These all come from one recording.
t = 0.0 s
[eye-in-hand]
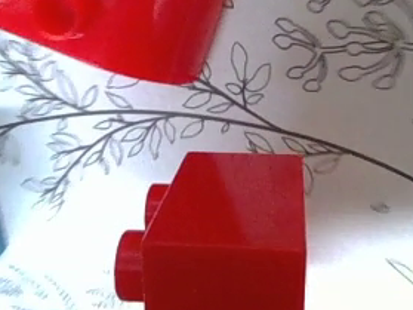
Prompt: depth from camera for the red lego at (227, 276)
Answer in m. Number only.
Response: 0.065

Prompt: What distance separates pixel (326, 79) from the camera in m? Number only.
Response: 0.116

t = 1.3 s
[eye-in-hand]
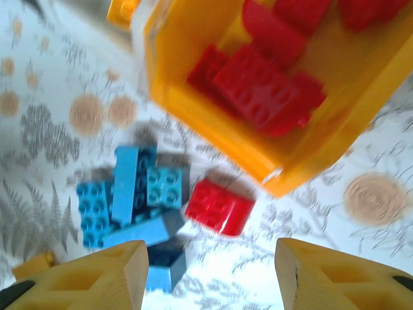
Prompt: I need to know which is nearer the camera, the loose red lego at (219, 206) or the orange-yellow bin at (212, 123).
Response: orange-yellow bin

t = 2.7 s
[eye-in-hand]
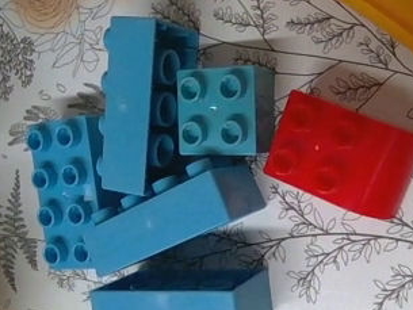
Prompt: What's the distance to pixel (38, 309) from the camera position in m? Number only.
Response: 0.270

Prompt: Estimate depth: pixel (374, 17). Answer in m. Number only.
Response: 0.153

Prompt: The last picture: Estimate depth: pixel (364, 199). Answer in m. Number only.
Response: 0.172

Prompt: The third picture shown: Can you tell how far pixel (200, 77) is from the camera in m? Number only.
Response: 0.196

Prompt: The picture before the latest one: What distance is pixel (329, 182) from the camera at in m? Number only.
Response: 0.190

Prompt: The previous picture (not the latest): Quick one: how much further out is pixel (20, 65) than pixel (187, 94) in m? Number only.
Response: 0.097

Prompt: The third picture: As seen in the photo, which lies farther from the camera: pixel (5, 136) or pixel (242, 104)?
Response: pixel (5, 136)

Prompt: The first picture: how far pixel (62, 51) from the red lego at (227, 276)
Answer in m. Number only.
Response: 0.057

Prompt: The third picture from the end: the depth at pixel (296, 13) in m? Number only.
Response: 0.113

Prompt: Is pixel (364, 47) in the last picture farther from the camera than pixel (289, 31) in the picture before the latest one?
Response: yes

